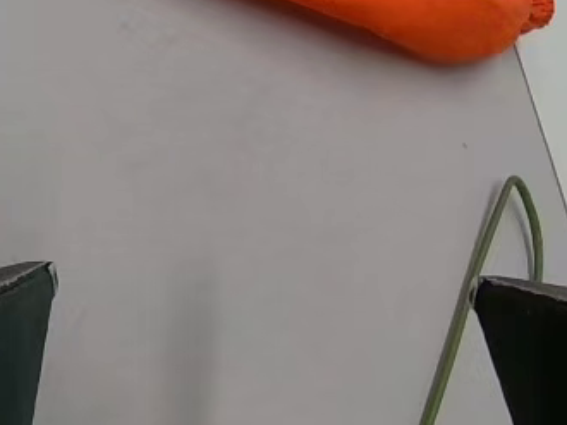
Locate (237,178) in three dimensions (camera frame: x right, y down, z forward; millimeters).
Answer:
(-15, -11, 212)

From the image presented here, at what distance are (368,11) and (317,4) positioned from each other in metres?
0.02

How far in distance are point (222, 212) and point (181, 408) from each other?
59 millimetres

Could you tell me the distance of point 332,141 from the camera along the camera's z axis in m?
0.24

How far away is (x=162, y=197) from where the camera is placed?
19.2cm

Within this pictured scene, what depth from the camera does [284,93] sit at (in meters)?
0.23

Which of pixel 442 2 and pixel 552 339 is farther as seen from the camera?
pixel 442 2

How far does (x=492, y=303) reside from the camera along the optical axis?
10.0 cm

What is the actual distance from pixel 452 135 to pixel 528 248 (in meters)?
0.06

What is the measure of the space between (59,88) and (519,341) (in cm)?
13.5

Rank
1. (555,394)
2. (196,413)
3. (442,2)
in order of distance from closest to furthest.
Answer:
(555,394) < (196,413) < (442,2)

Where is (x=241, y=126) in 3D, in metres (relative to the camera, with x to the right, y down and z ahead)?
(-0.014, -0.027, 0.217)

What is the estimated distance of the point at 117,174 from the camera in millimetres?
185

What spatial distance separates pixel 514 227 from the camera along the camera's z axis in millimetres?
300

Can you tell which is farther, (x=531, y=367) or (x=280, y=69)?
(x=280, y=69)

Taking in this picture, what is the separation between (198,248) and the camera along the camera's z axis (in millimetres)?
197

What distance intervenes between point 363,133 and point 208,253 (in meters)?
0.09

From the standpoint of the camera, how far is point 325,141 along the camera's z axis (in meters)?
0.24

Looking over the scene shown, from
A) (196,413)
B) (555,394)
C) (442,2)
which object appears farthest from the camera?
(442,2)

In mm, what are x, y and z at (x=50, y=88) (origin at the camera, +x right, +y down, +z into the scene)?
(-62, -33, 176)

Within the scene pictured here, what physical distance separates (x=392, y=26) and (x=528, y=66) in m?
0.11

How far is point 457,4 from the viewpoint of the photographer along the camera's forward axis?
26.3 centimetres

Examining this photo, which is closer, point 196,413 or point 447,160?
point 196,413
